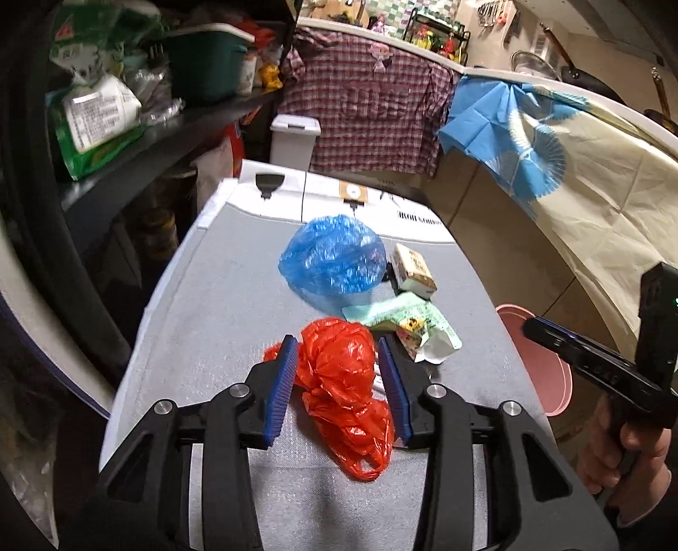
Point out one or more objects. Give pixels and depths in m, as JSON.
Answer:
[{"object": "crumpled red plastic bag", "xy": [343, 382], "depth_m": 0.161}, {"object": "grey-covered board", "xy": [212, 318], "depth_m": 0.239}, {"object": "pink bin", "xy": [547, 373], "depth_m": 0.401}, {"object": "plaid cloth", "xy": [373, 97], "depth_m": 0.966}, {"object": "white lidded bin", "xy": [295, 140], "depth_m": 0.890}, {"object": "tan packet", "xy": [413, 269], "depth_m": 0.335}]

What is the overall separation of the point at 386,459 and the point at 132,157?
1.115ft

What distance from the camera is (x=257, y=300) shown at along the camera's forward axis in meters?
0.276

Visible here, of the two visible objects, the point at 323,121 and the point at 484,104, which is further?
the point at 323,121

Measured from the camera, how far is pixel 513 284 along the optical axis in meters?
0.663

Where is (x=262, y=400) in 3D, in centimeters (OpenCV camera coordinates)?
(-2.5, 4.0, 7.5)

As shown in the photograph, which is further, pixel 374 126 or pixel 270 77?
pixel 374 126

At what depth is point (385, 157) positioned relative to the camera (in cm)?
116.9

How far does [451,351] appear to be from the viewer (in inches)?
9.25

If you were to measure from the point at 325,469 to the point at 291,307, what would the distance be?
0.564 feet

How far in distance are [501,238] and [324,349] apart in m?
0.792

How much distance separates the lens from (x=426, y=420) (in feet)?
0.216

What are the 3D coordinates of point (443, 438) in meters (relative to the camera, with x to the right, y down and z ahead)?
(0.027, 0.042, 0.055)

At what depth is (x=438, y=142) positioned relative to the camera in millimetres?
1061

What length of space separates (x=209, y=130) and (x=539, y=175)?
29.97 inches

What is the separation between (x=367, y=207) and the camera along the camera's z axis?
0.486m

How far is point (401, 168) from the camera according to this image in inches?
46.39

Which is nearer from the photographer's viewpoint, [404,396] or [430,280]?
[404,396]
